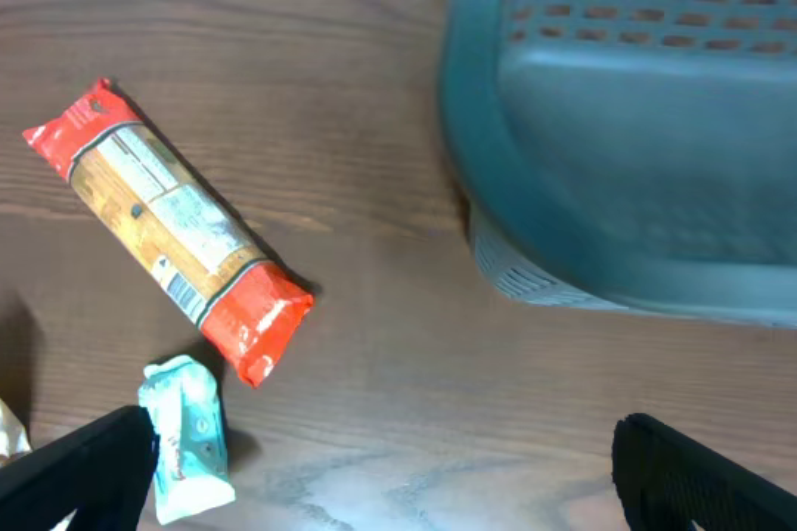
Q1. Which sideways error, left or right from the camera's view, does the teal pack have when the gripper is the reference?
A1. left

Q2. When handing tools across in bottom-to-top image order, which of the teal pack or the red-ended packet at (x=228, y=286) passes over last?
A2. the red-ended packet

Q3. If the picture were mirrored top-to-bottom, would the red-ended packet at (x=228, y=286) then sit nearer the top edge than the teal pack?
A3. no

Q4. If x were measured leftward from the right edge, which of the red-ended packet at (x=228, y=286) and the image centre would have the higher x, the object or the centre?
A4. the object

